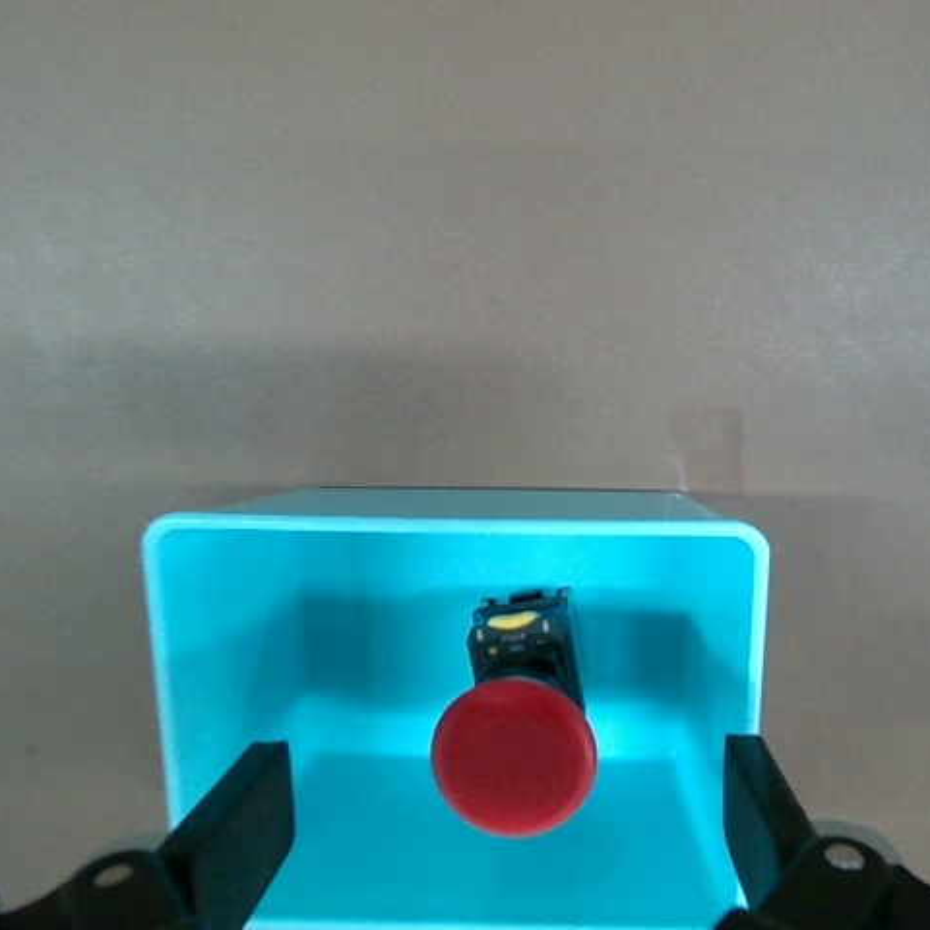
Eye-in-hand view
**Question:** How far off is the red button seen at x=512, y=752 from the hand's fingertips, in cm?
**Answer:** 0.4 cm.

